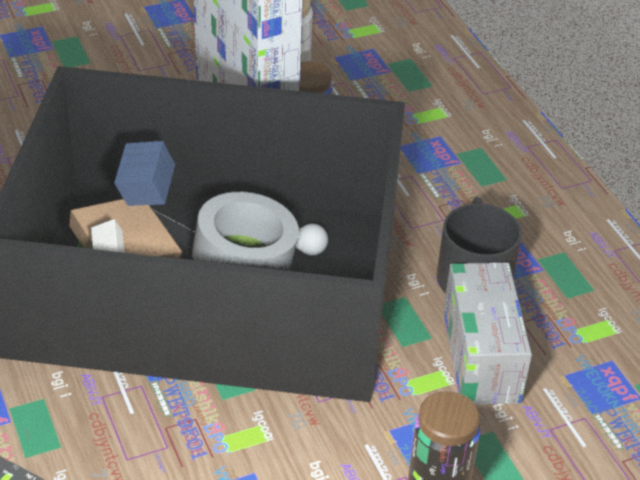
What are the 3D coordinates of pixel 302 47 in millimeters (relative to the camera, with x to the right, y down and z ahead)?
(-23, -252, 1767)

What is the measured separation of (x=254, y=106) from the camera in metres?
1.54

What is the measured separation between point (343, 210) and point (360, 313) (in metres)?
0.32

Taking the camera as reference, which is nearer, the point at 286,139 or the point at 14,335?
the point at 14,335

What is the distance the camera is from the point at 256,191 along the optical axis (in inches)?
63.97

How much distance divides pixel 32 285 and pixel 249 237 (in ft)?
0.90

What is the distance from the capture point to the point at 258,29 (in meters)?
1.52

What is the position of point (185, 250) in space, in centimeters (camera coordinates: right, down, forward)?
(-15.6, 1.2, 155.8)

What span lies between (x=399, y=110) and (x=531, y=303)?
0.872 feet

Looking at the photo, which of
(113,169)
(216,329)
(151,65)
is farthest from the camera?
(151,65)

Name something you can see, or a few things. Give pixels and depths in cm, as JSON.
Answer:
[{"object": "jar", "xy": [445, 438], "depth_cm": 123.4}, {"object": "box", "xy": [486, 333], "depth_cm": 138.7}]

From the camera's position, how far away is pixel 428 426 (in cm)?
124.0

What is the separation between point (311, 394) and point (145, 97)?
0.40 metres

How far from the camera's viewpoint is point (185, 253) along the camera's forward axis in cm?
155.5

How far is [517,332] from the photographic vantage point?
1.39 metres

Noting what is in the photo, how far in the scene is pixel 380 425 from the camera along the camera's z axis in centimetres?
139.4

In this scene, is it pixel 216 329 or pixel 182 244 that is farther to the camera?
pixel 182 244

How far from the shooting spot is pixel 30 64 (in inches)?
72.10
